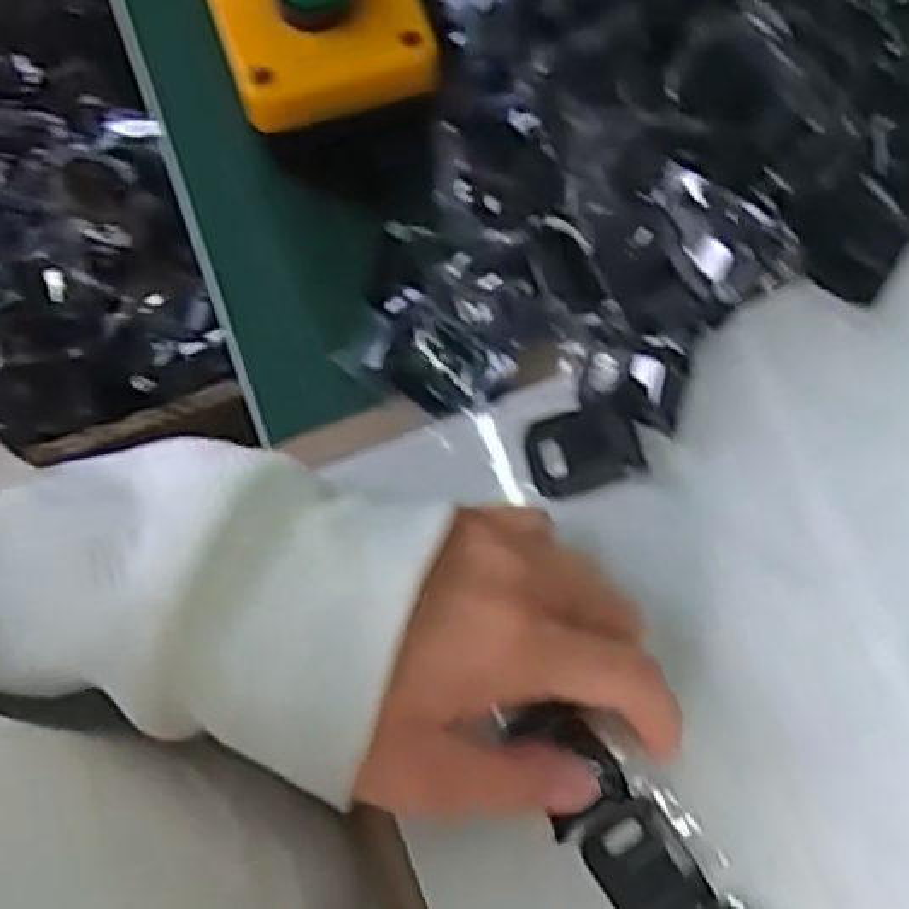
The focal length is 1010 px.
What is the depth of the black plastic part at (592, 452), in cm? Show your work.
Endpoints: (527, 467), (638, 433)
Physical size ≈ 4.1 cm
Size in the image = sqrt((638 - 527)^2 + (467 - 433)^2) = 116 px
Distance = focal length * physical size / size in the image = 1010 * 4.1 / 116 = 35.7 cm
